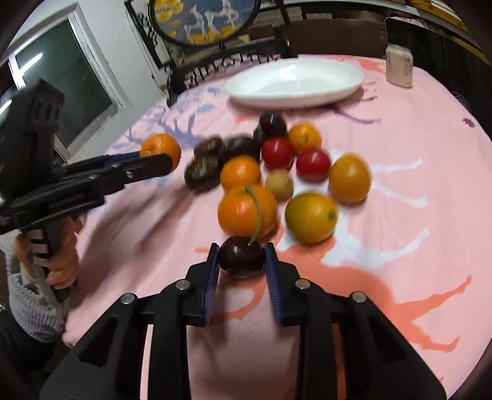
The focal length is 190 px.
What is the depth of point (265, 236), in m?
0.144
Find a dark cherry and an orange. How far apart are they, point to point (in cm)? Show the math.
Dark cherry: pixel (241, 258), depth ≈ 10.8 cm
Orange: pixel (349, 177), depth ≈ 12.0 cm
Difference across the image ≈ 9.2 cm
Depth difference = 12.0 − 10.8 = 1.2 cm
Total distance = √(difference across the image² + depth difference²) = √(9.2² + 1.2²) = 9.3 cm
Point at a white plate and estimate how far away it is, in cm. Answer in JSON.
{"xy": [306, 82], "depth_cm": 29.4}
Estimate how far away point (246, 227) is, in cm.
12.4
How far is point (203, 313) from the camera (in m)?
0.063
